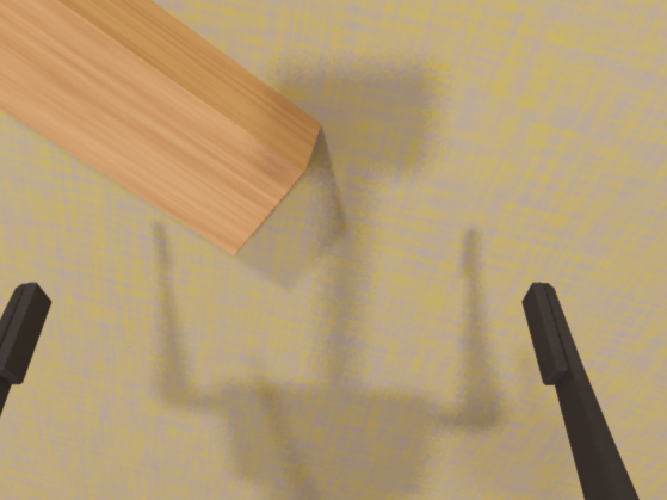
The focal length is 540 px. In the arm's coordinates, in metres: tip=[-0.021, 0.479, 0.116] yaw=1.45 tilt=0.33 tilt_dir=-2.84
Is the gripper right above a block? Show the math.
Block: pixel (116, 80)
Where the gripper would land: (328, 144)
Gap right in the image ~ -0.051 m
Gap up in the image ~ 0.031 m
Image right, in the arm's axes = (cos(yaw), sin(yaw)) = (cos(1.45), sin(1.45)) = (0.121, 0.993)
Image up, in the arm's axes = (-sin(yaw), cos(yaw)) = (-0.993, 0.121)
Move = gap right * image right + gap up * image up = -0.051 * (0.121, 0.993) + 0.031 * (-0.993, 0.121) = (-0.037, -0.047) m
Target = tip + move = (-0.021, 0.479) + (-0.037, -0.047) = (-0.058, 0.432) m
Length of the move = sqrt((-0.037)**2 + (-0.047)**2) = 0.060 m
Lined up (within 0.02 m)? 0.060 >= 0.02, so no
